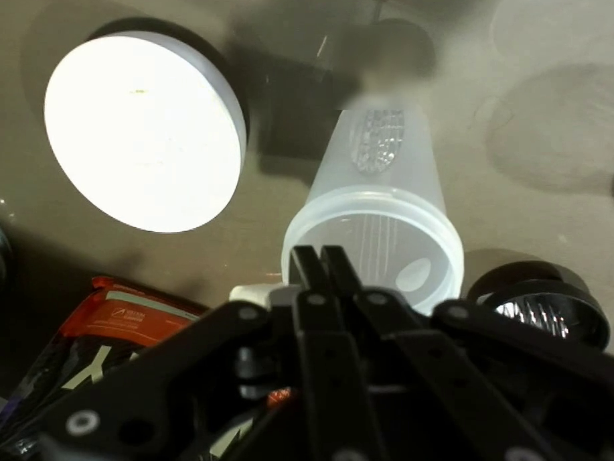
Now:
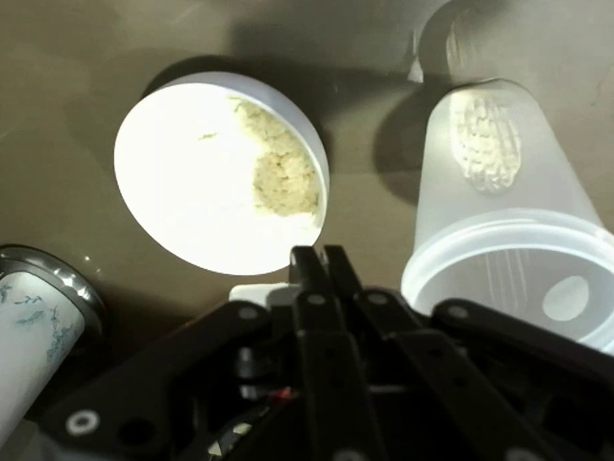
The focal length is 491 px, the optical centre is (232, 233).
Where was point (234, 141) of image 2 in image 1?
[164, 100]
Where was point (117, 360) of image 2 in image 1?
[17, 309]
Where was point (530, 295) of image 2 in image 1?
[390, 271]
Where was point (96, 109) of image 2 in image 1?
[34, 48]
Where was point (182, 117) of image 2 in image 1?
[119, 69]
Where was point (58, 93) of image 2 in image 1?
out of view
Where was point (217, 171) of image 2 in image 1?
[144, 126]
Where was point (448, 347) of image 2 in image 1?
on the gripper
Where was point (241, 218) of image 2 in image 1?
[160, 176]
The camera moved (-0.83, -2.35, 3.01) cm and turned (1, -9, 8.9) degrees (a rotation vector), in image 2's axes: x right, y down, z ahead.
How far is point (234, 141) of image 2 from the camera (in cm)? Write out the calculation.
Match in image 1: (164, 100)
Lens distortion: small
Corrected for the turn = (164, 100) rotated by (-1, 9, -8.9) degrees = (223, 117)
Disparity in y = 117 - 141 = -24 px
Pixels from centre = 117 - 233 = -116 px
Depth = (focal length × move down - pixels from centre × move ahead) / disparity = (491 × (-2.35) - (-116) × 3.01) / (-24) = (-1153.85 - (-349.16)) / (-24) = -804.69 / (-24) = 33.5 cm
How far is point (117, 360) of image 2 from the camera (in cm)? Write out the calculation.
Match in image 1: (17, 309)
Lens distortion: small
Corrected for the turn = (17, 309) rotated by (-1, 9, -8.9) degrees = (117, 339)
Disparity in y = 339 - 360 = -21 px
Pixels from centre = 339 - 233 = 106 px
Depth = (focal length × move down - pixels from centre × move ahead) / disparity = (491 × (-2.35) - 106 × 3.01) / (-21) = (-1153.85 - 319.06) / (-21) = -1472.91 / (-21) = 70.1 cm
